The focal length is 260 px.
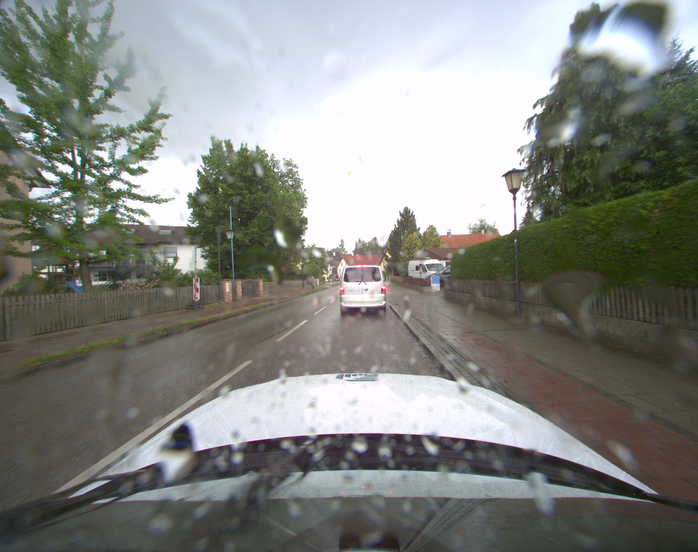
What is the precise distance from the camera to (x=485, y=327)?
21.3ft

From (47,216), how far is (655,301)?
44.1 feet

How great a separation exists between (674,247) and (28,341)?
12.8 m

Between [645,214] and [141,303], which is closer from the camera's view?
[645,214]

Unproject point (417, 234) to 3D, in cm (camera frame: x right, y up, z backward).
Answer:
(867, 531, -3552)

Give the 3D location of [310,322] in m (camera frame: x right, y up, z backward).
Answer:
(-1.47, -1.60, -8.77)

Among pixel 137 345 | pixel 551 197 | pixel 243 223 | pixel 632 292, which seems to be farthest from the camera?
pixel 243 223

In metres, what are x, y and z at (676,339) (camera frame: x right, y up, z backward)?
(4.58, -0.91, -3.71)

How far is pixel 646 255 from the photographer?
13.2 ft

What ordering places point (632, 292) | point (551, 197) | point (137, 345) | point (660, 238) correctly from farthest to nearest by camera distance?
point (551, 197)
point (137, 345)
point (632, 292)
point (660, 238)

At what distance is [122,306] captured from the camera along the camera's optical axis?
29.3ft

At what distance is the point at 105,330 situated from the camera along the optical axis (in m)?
7.64

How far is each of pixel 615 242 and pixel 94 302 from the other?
12.9m

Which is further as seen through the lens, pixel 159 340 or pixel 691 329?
pixel 159 340

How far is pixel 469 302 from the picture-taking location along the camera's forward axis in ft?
36.1

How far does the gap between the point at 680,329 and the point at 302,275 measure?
51441 millimetres

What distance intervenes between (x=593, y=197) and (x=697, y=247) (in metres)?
5.07

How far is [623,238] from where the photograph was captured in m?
4.36

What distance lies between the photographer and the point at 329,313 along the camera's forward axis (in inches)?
385

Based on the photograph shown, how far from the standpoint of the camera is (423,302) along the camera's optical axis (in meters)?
12.8

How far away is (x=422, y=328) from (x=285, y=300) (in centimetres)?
1300

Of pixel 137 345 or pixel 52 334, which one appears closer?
pixel 137 345

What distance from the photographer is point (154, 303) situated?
1025 cm
